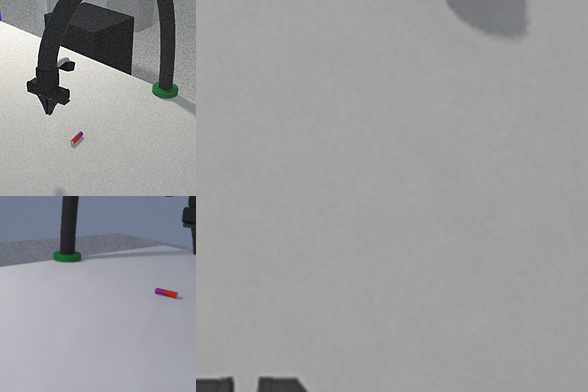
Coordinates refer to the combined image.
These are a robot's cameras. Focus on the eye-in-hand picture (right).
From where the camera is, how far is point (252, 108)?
0.219 metres

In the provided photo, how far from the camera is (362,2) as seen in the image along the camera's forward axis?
0.213m

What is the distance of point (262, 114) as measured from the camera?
22.0 centimetres

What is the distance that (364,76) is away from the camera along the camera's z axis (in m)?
0.218

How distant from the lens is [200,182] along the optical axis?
0.224 metres
